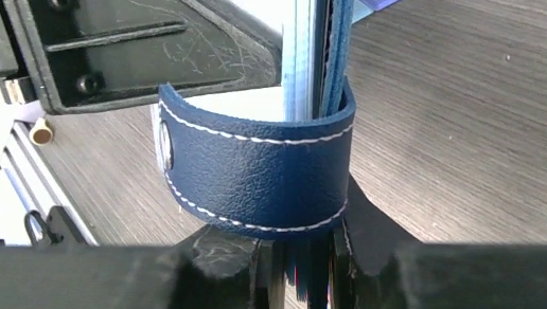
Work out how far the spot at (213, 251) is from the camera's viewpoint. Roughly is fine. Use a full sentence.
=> The z-distance from the camera to the spot at (213, 251) is 8 cm.
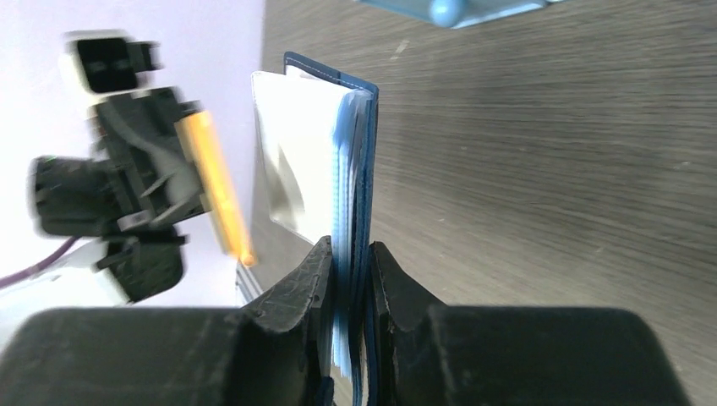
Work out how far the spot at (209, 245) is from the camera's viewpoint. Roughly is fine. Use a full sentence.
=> The z-distance from the camera to the spot at (209, 245) is 77 cm.
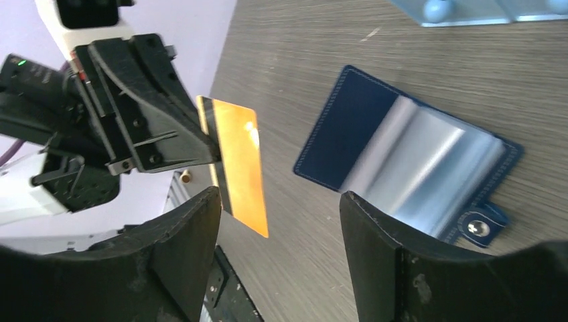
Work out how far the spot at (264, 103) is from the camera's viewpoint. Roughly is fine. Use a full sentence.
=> The z-distance from the camera to the spot at (264, 103) is 46 cm.
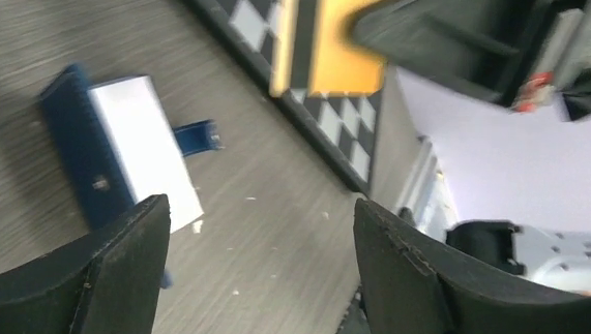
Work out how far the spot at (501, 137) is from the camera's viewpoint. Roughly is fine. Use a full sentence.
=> The z-distance from the camera to the spot at (501, 137) is 76 cm.
